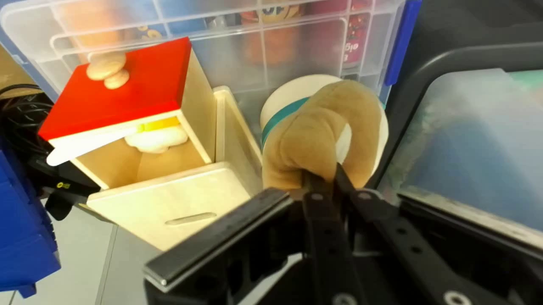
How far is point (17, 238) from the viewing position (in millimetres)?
536

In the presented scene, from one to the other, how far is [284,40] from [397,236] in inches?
9.83

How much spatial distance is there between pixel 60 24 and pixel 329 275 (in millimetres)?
312

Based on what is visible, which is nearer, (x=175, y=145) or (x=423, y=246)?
(x=423, y=246)

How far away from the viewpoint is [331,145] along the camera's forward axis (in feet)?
0.506

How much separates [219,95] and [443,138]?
29.0 cm

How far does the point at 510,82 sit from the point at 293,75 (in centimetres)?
28.8

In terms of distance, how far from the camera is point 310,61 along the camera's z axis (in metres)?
0.322

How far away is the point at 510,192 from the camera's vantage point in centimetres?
31.5

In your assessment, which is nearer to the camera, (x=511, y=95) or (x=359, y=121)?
(x=359, y=121)

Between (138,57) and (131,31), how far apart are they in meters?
0.030

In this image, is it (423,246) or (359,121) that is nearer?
(423,246)

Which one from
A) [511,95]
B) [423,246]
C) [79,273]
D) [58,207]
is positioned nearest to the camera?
[423,246]

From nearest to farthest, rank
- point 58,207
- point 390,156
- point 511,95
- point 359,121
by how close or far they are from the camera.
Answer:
point 359,121, point 511,95, point 390,156, point 58,207

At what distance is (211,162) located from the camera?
0.273m

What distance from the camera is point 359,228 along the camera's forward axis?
11.3 cm

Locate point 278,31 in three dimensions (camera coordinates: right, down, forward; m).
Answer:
(0.007, -0.115, 0.294)

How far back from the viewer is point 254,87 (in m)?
0.342

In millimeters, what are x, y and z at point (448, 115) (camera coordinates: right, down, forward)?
(229, -48, 402)

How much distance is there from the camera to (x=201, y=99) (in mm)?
277

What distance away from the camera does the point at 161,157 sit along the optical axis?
1.154 ft

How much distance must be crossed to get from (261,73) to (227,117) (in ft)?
0.196

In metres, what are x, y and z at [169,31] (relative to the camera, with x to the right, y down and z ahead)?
(-0.093, -0.111, 0.286)
